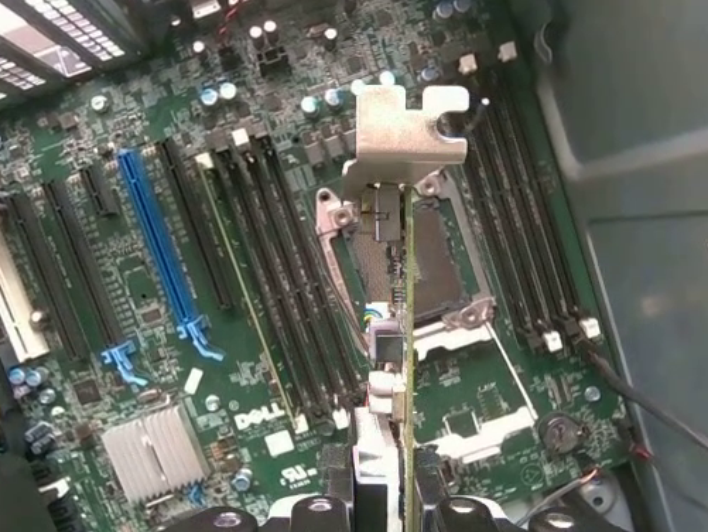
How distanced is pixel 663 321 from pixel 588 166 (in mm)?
80

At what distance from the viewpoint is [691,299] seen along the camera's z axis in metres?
0.218

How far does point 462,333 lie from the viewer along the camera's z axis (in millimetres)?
286

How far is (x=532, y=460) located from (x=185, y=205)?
0.229m

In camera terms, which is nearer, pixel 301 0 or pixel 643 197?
pixel 643 197

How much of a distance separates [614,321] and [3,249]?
318mm

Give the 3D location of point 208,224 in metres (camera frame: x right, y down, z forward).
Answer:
(-0.075, -0.021, 0.287)

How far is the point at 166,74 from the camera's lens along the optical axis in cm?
28.5

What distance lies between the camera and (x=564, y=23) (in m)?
0.252

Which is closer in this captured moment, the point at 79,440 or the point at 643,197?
the point at 643,197

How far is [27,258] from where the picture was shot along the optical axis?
27.7cm

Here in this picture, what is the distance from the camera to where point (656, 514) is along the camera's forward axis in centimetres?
30.9

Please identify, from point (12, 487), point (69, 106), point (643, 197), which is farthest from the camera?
point (69, 106)

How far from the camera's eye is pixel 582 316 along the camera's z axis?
0.287 metres

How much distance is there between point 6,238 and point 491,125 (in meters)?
0.257

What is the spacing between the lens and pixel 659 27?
7.60 inches

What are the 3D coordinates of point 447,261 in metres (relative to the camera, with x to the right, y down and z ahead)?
(0.049, -0.002, 0.292)

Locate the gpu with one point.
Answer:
(389, 345)
